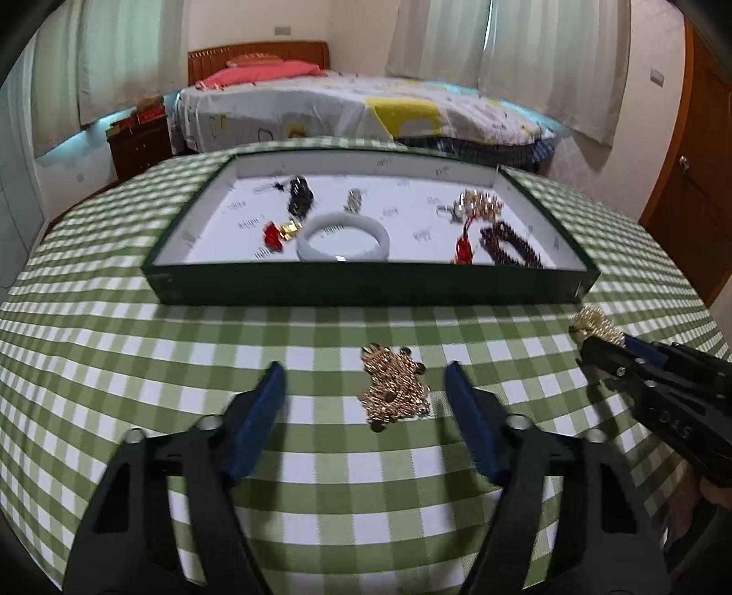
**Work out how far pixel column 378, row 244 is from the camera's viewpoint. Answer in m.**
~0.209 metres

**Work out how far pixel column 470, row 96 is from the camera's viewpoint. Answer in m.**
~1.286 metres

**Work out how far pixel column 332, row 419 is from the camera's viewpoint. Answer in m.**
~0.122 metres

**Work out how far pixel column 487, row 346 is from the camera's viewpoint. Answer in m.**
~0.157 metres

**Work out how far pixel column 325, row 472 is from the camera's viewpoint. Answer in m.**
~0.104 metres

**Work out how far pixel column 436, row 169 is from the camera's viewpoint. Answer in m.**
~0.312 metres

